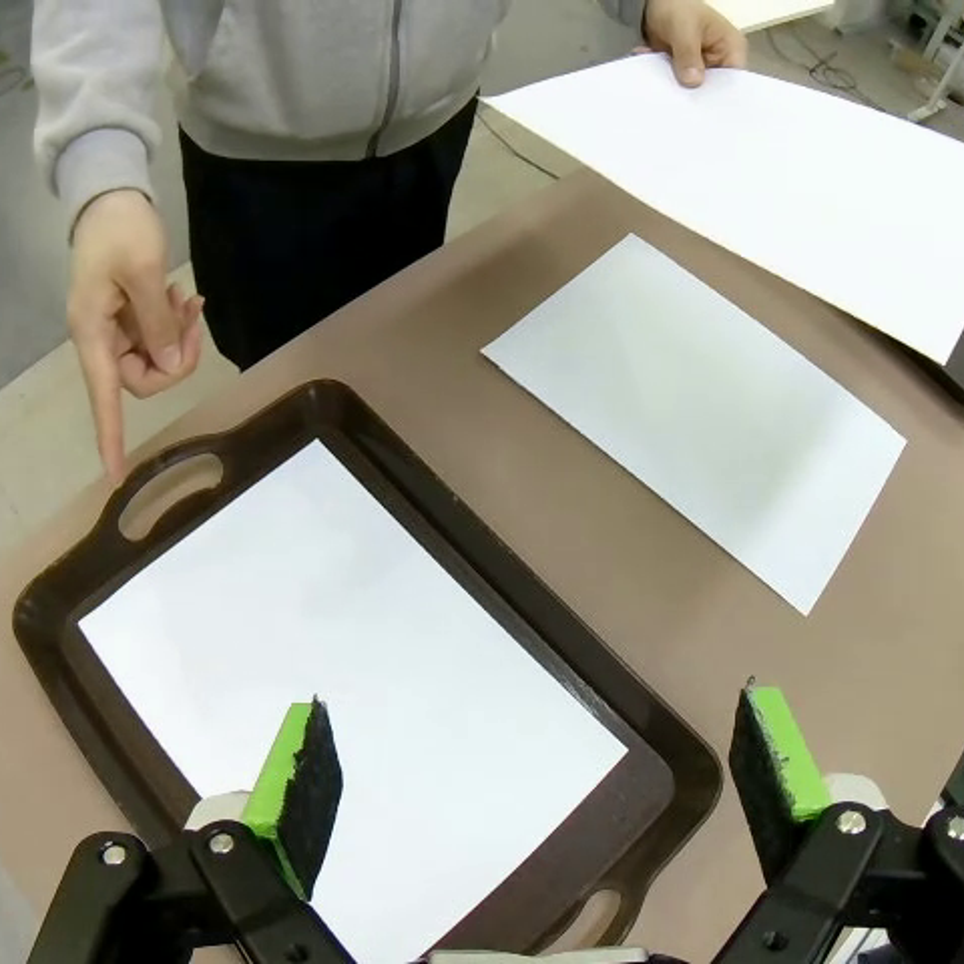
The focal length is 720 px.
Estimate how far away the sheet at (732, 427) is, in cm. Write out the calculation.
Actual span ≈ 31.2 cm
Opposite edges: (562, 290), (858, 529)
Span in the image = √((858 − 562)² + (529 − 290)²) = 380 px
Depth = focal length × actual span / span in the image = 720 × 31.2 / 380 = 59.1 cm
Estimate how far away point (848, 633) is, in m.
0.48
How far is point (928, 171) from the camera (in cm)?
34.9
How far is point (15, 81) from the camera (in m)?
2.12
